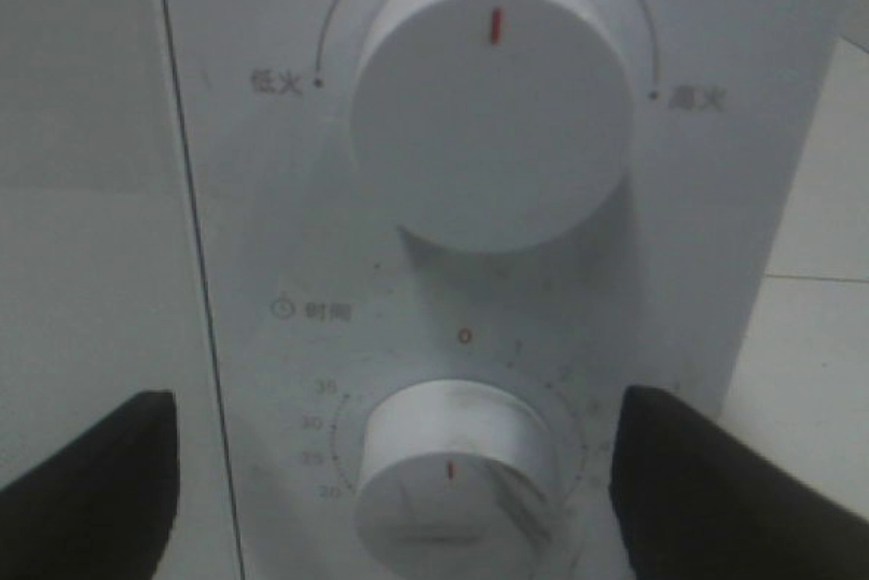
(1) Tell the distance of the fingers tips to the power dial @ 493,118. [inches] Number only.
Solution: 2.2
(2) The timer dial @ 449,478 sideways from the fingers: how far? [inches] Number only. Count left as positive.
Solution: -0.3
